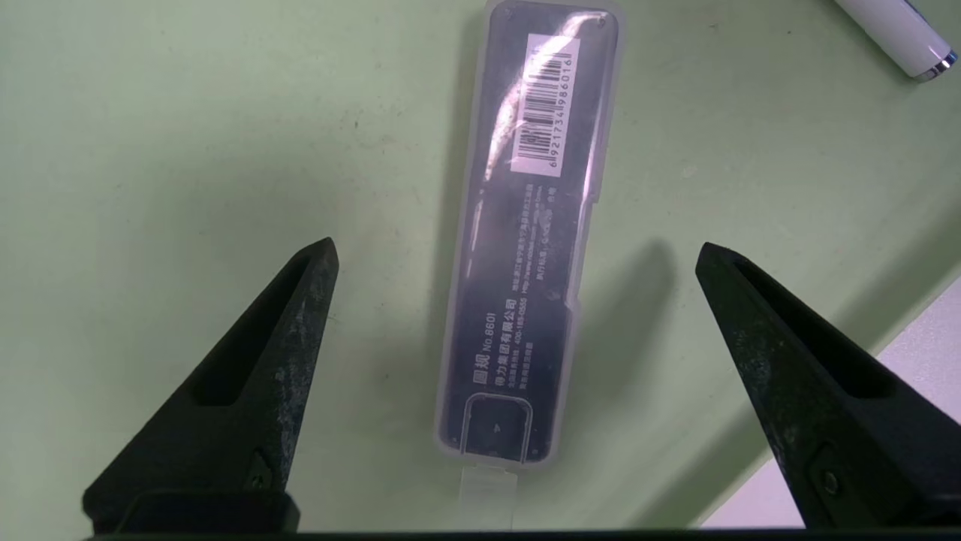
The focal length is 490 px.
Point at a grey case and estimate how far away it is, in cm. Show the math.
Position in the image: (525, 240)
Endpoints: (461, 220), (587, 239)
Size in the image = sqrt((587 - 461)^2 + (239 - 220)^2) = 127 px
True size: about 3.4 cm
Distance from the camera = focal length * true size / size in the image = 490 * 3.4 / 127 = 13.1 cm
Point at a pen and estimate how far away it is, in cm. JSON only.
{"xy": [901, 34], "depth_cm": 12.2}
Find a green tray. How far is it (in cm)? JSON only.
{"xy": [150, 150], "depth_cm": 14.5}
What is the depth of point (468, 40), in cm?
13.5
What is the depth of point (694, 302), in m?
0.14
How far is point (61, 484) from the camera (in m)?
0.17
